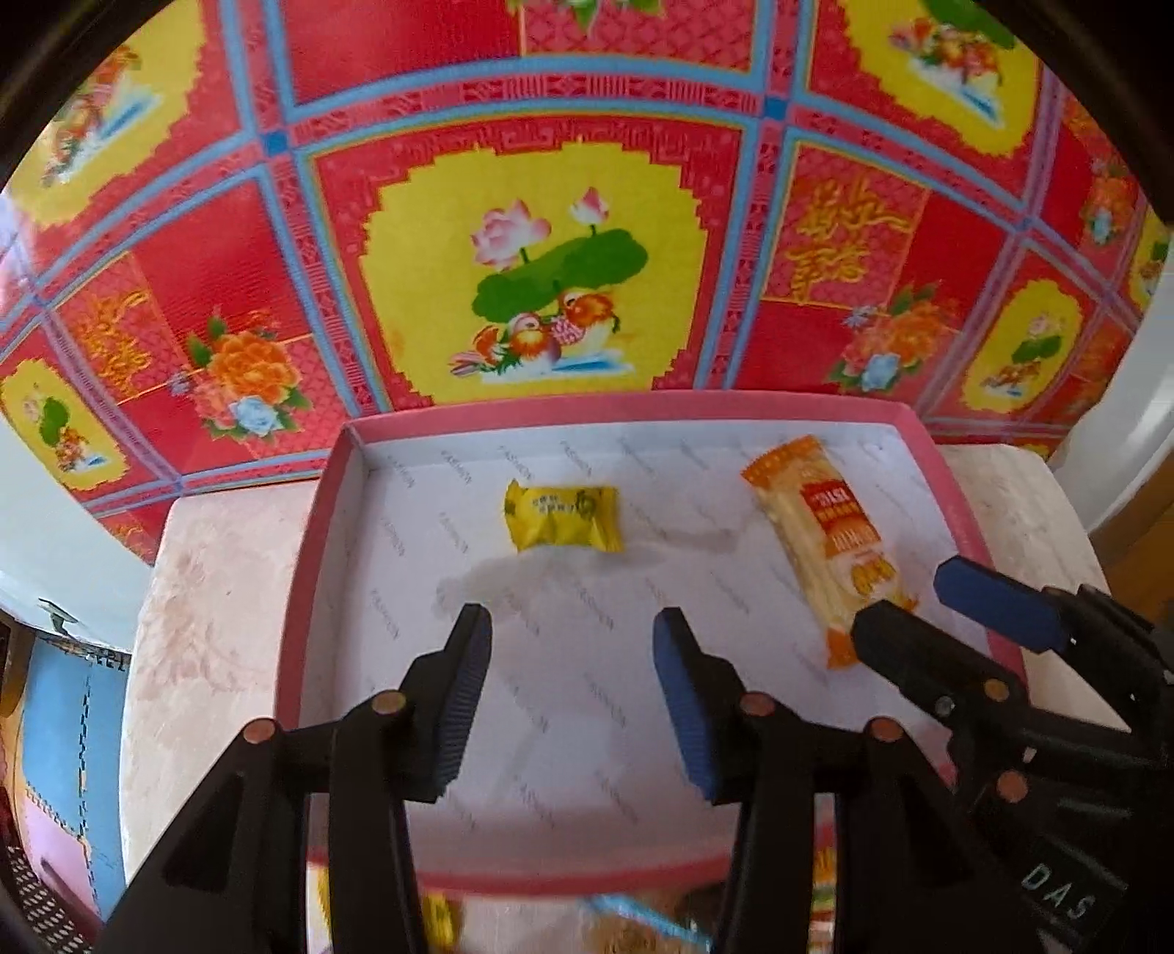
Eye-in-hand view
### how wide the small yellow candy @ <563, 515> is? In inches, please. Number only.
0.9

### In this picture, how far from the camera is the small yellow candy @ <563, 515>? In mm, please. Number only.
164

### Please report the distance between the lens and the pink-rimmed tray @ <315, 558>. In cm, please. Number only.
14.8

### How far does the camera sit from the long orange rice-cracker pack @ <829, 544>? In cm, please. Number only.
15.1

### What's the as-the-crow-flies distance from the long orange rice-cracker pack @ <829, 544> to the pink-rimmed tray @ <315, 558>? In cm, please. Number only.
19.4

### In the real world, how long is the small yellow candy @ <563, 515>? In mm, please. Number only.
45

